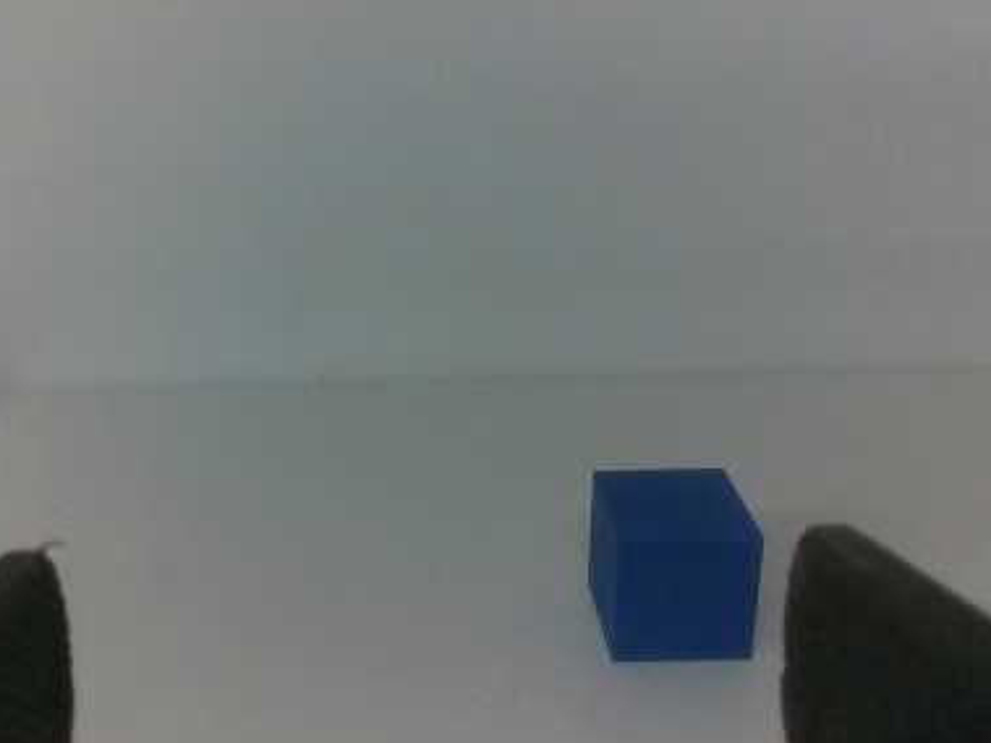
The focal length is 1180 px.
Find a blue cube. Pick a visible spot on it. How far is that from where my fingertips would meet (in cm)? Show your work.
Where the fingertips would meet: at (425, 631), depth ≈ 11.9 cm
Blue cube: at (675, 532), depth ≈ 41.4 cm
Ahead = object depth − fingertip depth = 41.4 − 11.9 = 29.5 cm
Right of the fingertips ≈ 9.7 cm
Down from the fingertips ≈ 4.2 cm
Total distance = √(ahead² + right² + down²) = √(29.5² + 9.7² + 4.2²) = 31.3 cm
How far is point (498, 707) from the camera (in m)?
0.41
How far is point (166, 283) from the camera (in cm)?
63.9
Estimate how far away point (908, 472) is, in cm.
55.0
